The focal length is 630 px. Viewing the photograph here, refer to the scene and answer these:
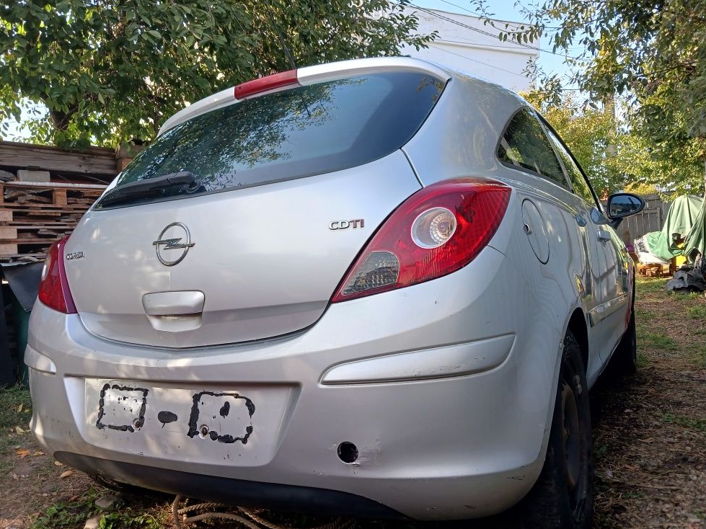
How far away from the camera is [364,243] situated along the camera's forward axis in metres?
1.61

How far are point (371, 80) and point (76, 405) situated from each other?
1391 mm

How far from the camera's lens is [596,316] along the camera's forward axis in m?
2.60

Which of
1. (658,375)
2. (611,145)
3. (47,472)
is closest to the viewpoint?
(47,472)

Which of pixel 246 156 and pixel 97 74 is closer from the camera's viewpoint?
pixel 246 156

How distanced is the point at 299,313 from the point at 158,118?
16.6 feet

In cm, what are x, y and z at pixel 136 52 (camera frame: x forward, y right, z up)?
(532, -181, 178)

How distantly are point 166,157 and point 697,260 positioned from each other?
1009cm

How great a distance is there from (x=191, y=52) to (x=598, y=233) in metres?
3.59

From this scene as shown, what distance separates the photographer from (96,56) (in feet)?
18.1

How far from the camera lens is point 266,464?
1.61 metres

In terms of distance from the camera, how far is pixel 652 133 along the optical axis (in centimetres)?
929

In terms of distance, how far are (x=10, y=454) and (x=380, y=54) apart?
569 centimetres

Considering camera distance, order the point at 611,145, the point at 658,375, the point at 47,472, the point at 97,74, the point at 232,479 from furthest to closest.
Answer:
1. the point at 611,145
2. the point at 97,74
3. the point at 658,375
4. the point at 47,472
5. the point at 232,479

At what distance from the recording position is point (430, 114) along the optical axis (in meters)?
1.93

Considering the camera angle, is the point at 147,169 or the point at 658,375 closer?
the point at 147,169

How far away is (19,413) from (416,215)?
348 centimetres

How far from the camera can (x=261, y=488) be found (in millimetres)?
1641

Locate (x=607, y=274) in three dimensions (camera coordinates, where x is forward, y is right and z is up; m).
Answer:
(3.01, 1.21, -0.05)

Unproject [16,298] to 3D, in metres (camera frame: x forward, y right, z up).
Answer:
(4.59, -2.43, -0.25)

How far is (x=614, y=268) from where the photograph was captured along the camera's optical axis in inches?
128

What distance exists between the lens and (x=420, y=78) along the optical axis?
211cm

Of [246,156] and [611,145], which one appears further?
[611,145]
